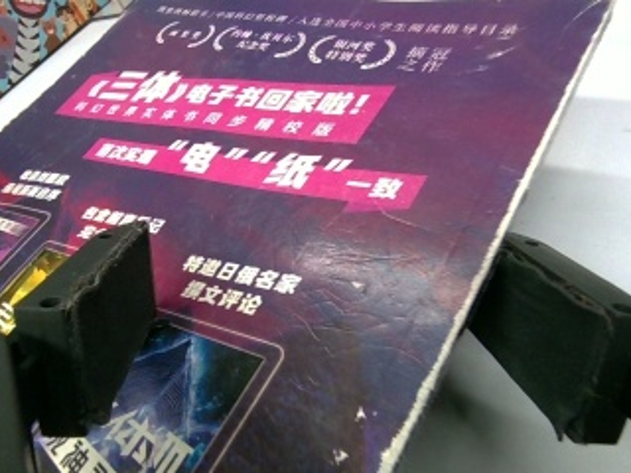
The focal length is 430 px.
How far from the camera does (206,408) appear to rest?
7.5 cm

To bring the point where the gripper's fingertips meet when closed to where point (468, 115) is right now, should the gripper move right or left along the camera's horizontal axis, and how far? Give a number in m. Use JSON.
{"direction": "right", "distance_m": 0.036}

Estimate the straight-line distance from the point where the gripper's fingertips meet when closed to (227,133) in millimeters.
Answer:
45

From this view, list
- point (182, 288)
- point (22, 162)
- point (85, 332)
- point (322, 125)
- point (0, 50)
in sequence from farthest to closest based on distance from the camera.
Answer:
point (0, 50) > point (22, 162) > point (322, 125) > point (182, 288) > point (85, 332)

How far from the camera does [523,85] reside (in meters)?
0.10

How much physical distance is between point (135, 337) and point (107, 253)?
0.68 inches

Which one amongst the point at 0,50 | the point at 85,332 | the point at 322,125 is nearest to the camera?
the point at 85,332

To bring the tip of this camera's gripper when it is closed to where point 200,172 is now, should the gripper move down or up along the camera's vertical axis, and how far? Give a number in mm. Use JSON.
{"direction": "up", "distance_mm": 24}

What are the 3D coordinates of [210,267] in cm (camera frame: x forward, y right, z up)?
(9.2, -2.3, -0.7)

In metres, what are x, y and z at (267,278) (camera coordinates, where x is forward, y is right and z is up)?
(0.088, -0.010, -0.009)

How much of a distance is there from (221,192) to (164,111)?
0.06 metres

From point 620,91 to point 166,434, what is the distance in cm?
18.2

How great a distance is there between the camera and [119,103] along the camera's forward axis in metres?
0.15

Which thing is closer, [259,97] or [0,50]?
[259,97]

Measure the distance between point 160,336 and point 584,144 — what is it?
148 millimetres

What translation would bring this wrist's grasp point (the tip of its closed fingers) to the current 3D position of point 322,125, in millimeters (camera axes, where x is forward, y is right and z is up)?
(0, 3, 36)

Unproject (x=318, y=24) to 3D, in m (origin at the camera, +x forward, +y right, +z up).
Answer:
(0.152, 0.001, 0.075)

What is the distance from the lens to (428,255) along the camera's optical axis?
8.4 cm

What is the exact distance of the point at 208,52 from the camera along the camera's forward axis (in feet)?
0.52

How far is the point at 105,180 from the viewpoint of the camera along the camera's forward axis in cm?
12.2

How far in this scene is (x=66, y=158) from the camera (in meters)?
0.14

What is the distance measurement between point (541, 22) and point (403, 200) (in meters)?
0.07

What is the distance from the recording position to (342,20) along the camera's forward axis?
0.486ft

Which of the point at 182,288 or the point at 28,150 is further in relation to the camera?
the point at 28,150

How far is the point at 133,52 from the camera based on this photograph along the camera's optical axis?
0.555 ft

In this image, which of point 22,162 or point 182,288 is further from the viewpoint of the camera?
point 22,162

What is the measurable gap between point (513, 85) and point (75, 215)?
0.384ft
